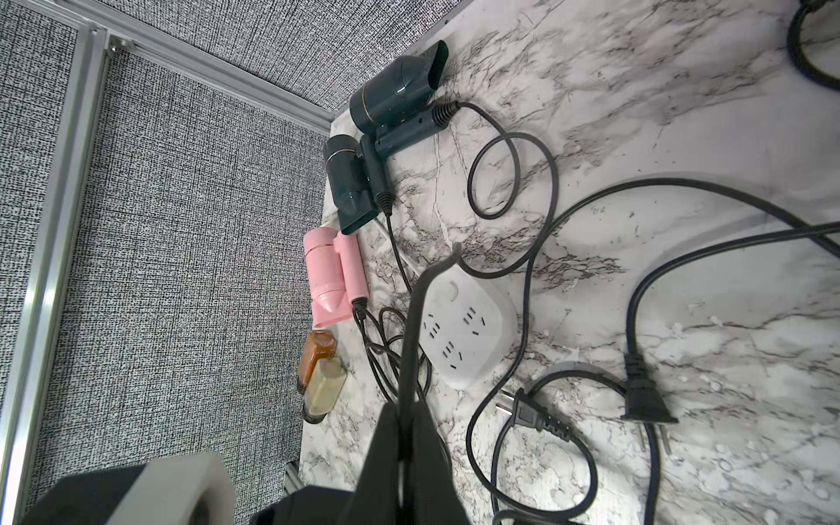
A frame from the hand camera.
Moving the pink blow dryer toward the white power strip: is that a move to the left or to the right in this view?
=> right
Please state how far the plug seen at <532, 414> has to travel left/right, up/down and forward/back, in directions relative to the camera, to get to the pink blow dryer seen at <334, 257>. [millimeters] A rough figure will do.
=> left by 229, up by 118, forward by 255
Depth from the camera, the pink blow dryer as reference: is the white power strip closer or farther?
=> closer
